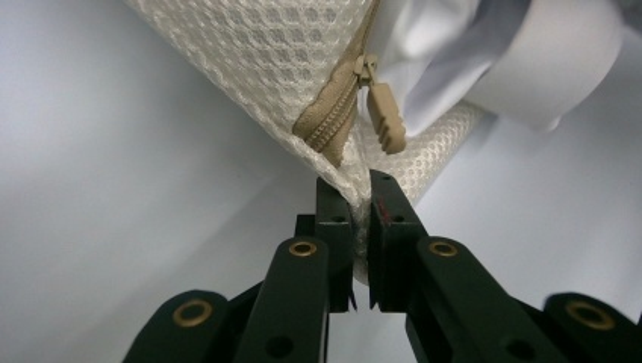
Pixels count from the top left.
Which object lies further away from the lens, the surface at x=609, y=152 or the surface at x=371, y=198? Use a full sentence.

Of the surface at x=609, y=152 and the surface at x=371, y=198, the camera is farther from the surface at x=609, y=152.

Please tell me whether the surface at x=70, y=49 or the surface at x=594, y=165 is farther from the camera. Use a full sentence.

In this photo, of the surface at x=70, y=49 and the surface at x=594, y=165, the more distant one is the surface at x=594, y=165.

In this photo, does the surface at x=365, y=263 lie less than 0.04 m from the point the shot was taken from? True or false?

False

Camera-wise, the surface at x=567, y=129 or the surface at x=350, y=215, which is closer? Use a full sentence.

From the camera's viewpoint, the closer of the surface at x=567, y=129 and the surface at x=350, y=215 is the surface at x=350, y=215.

